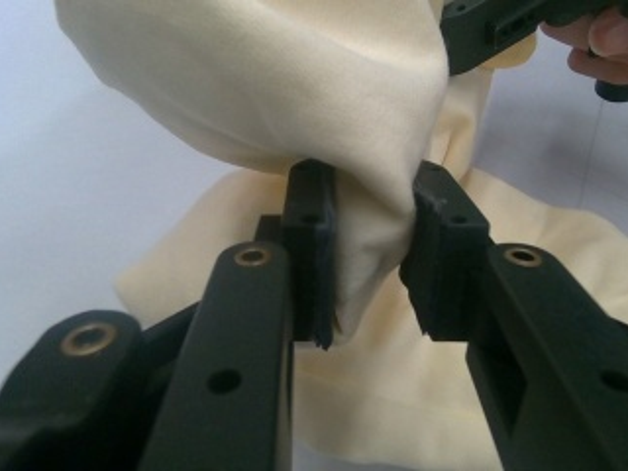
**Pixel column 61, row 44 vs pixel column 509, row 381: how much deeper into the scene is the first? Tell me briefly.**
Looks like 18.4 cm.

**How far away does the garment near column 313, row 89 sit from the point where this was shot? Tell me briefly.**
Its depth is about 8.4 cm.

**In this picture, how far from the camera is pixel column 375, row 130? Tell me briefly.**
The depth is 9.0 cm.

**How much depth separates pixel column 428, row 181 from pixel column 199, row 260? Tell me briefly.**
Approximately 7.1 cm.

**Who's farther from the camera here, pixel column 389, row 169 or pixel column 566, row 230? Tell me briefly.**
Pixel column 566, row 230 is farther.

